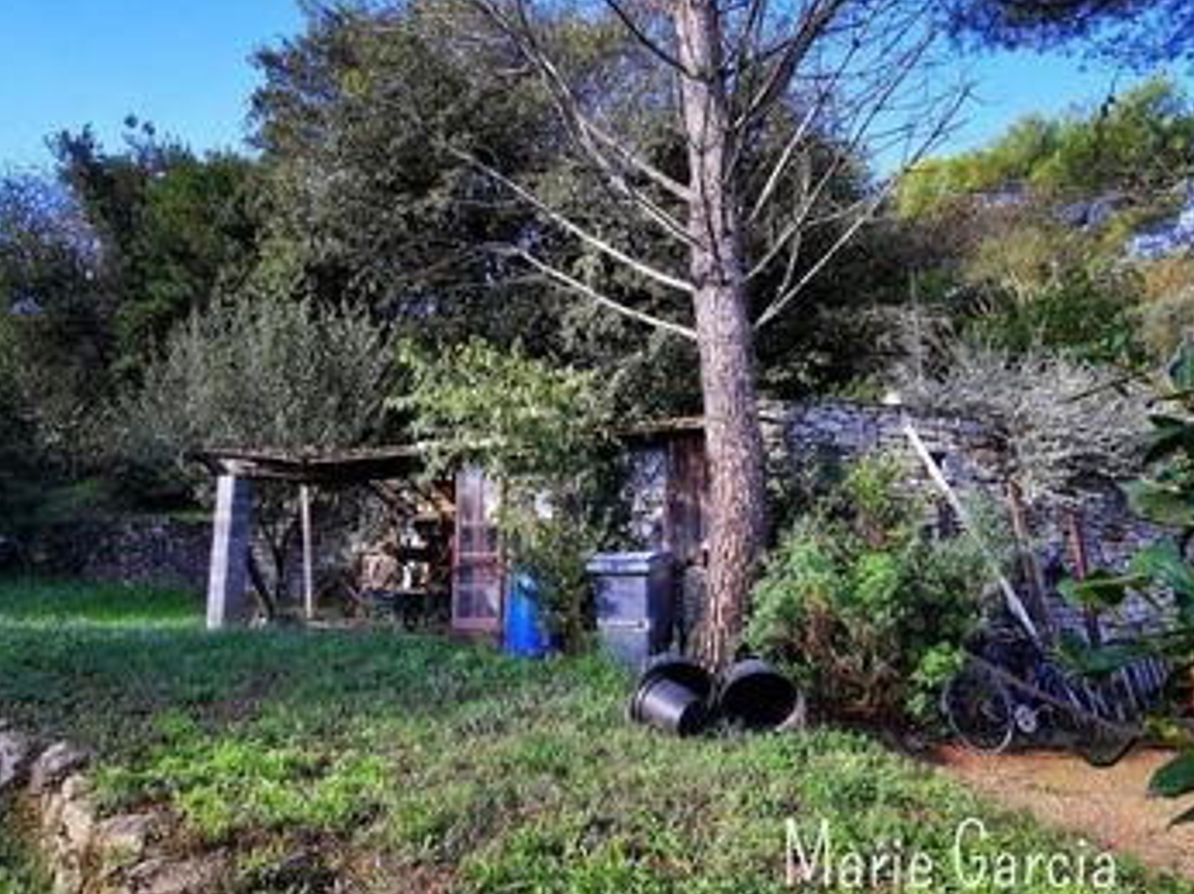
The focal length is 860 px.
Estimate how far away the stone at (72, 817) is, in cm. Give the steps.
Edge pixels: (71, 774), (83, 851)
Real size ≈ 29.4 cm
Size in pixels = √((83 − 71)² + (851 − 774)²) = 78 px
Depth = focal length × real size ÷ size in pixels = 860 × 29.4 ÷ 78 = 324.2 cm
